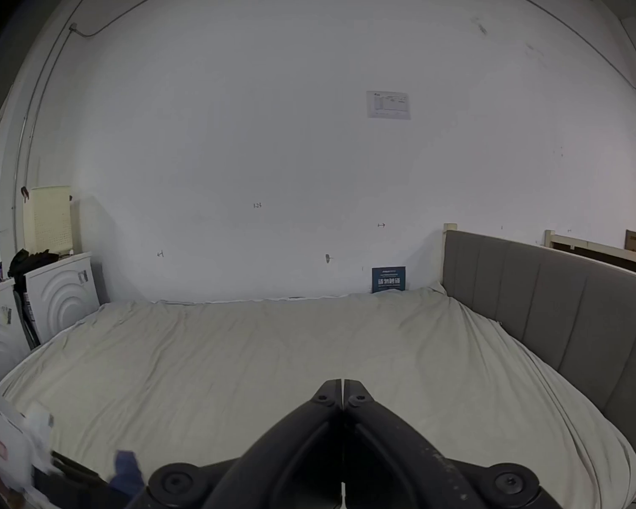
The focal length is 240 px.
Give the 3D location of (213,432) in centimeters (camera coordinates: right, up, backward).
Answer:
(-22.0, -34.0, -35.9)

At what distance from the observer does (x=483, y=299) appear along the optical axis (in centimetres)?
68.7

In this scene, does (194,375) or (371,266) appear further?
(371,266)

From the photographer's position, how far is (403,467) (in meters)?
0.043

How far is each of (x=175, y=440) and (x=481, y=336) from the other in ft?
2.660

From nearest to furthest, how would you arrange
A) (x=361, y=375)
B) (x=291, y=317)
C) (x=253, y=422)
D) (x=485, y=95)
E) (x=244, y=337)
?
(x=253, y=422)
(x=361, y=375)
(x=244, y=337)
(x=291, y=317)
(x=485, y=95)

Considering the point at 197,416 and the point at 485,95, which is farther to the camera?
the point at 485,95

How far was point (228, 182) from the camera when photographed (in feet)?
3.808

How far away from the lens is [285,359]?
2.002ft

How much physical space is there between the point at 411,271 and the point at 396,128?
74.9cm

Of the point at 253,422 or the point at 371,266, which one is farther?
the point at 371,266

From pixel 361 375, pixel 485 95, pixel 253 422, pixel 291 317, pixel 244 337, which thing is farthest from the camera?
pixel 485 95

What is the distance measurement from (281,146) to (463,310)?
3.592 feet

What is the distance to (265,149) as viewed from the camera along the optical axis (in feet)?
3.700

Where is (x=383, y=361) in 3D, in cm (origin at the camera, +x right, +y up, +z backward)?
(16.6, -27.5, -56.0)

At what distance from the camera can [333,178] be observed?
3.733 ft

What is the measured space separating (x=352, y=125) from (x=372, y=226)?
20.53 inches

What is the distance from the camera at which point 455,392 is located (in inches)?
15.55

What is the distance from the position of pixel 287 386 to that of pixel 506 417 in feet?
1.585

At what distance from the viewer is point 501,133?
1.026 m

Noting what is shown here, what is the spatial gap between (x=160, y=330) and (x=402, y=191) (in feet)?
4.128

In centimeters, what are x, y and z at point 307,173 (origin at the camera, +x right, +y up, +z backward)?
(-5.6, 39.7, -114.0)

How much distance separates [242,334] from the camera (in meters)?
0.774
